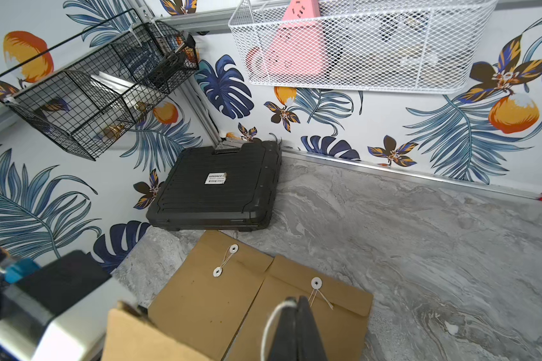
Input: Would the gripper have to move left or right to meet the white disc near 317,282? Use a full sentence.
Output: To center on the white disc near 317,282, the arm must translate right.
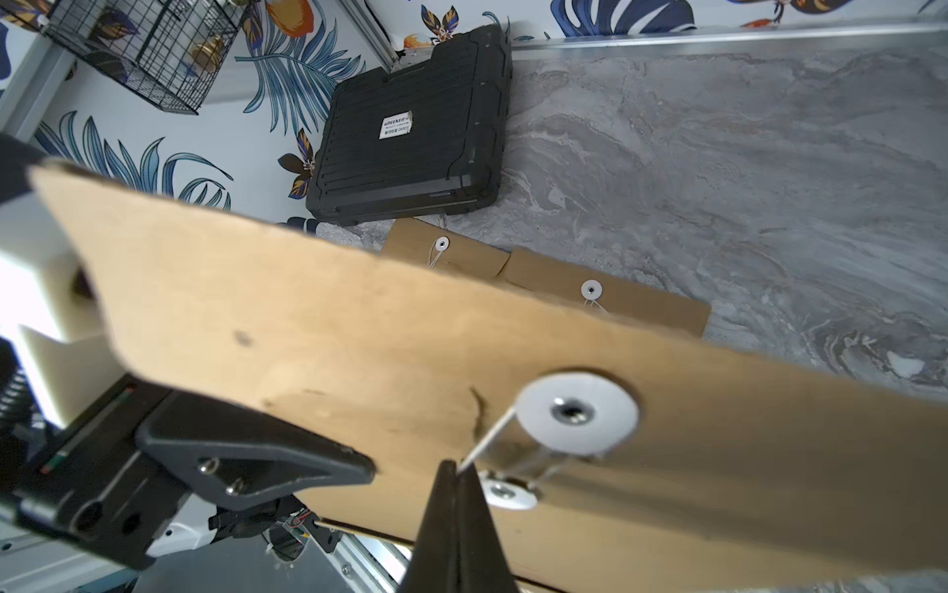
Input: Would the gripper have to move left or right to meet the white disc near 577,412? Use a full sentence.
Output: To center on the white disc near 577,412, the arm must translate right.
